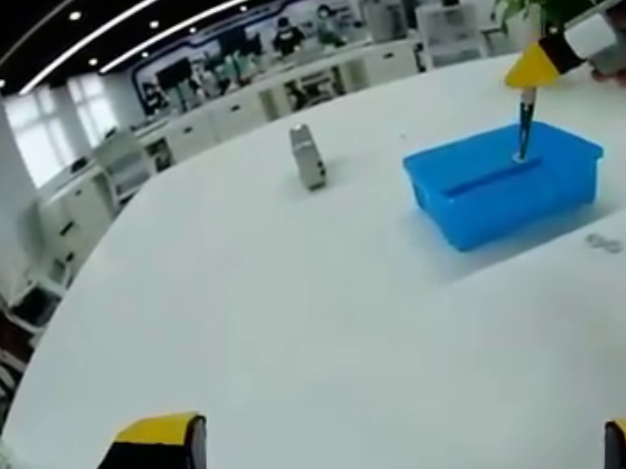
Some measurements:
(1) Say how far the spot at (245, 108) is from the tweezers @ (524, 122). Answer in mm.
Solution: About 2593 mm apart.
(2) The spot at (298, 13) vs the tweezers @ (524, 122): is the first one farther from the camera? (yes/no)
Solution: Yes
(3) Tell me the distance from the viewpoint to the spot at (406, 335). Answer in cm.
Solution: I'd say 24.3 cm.
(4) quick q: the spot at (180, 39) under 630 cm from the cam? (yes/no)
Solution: Yes
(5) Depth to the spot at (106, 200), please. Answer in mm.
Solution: About 2782 mm from the camera.
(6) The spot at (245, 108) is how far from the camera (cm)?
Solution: I'd say 260.2 cm.
